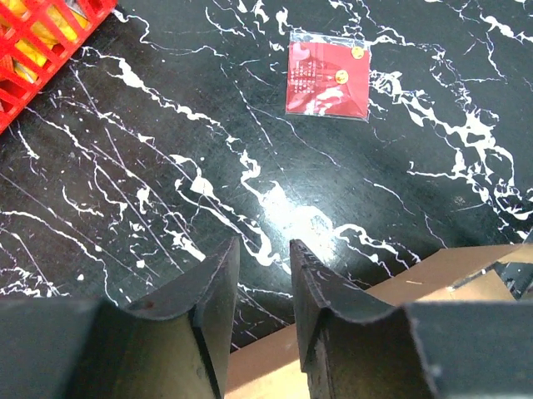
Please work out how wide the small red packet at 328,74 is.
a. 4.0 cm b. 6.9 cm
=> b
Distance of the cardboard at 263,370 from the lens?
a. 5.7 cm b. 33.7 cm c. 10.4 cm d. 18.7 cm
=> d
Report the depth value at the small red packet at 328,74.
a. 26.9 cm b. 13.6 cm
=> a
